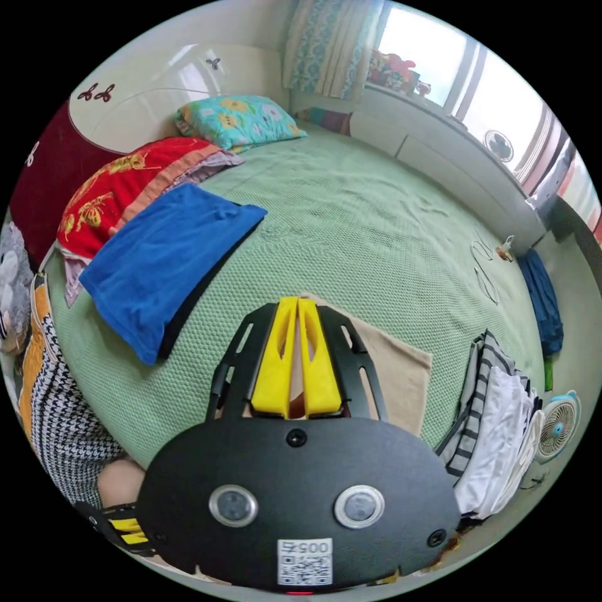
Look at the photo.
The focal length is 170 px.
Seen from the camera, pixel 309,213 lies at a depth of 32 centimeters.
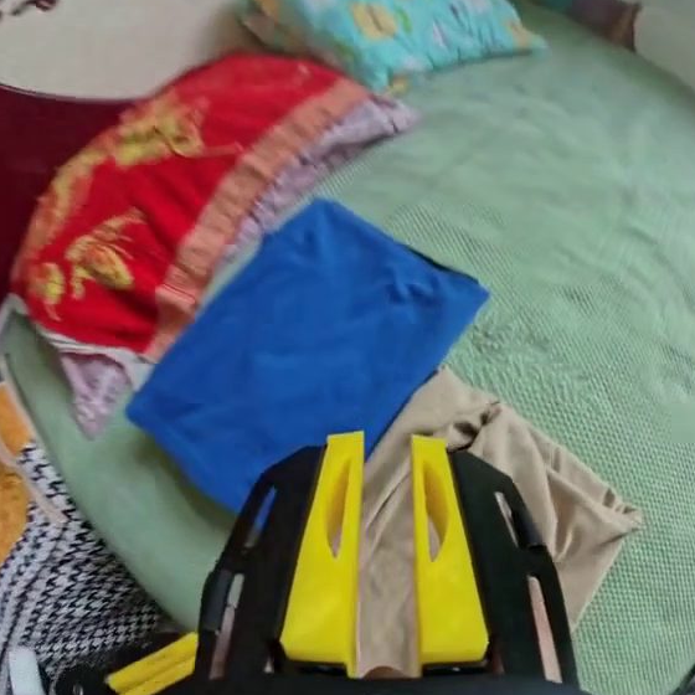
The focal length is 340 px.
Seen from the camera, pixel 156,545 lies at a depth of 30 centimeters.
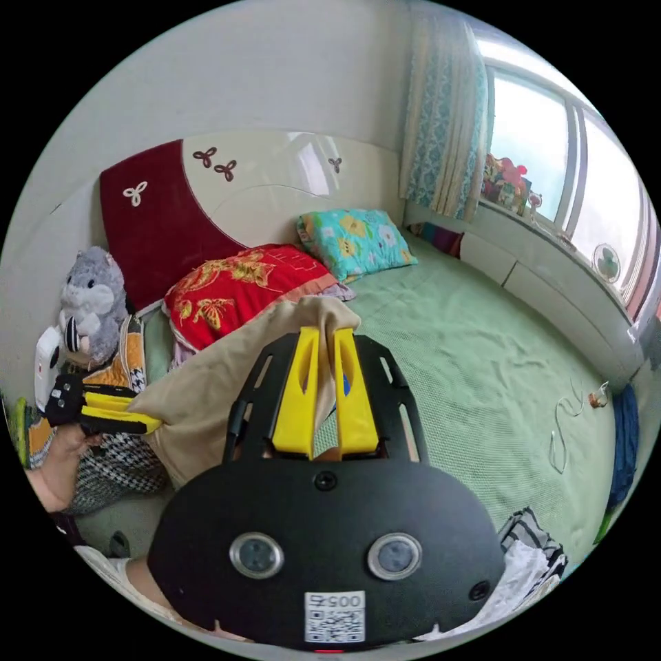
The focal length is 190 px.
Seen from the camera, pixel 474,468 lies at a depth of 27 centimeters.
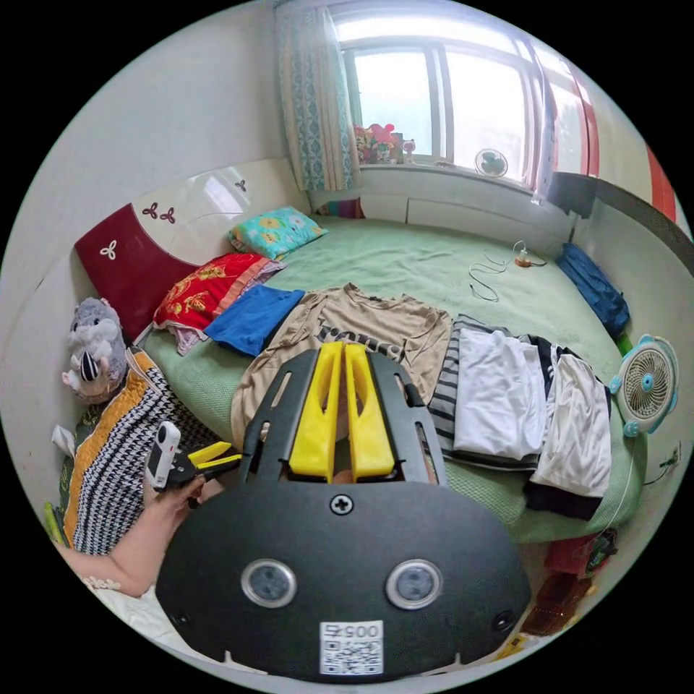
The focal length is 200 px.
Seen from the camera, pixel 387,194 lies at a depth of 114 centimeters.
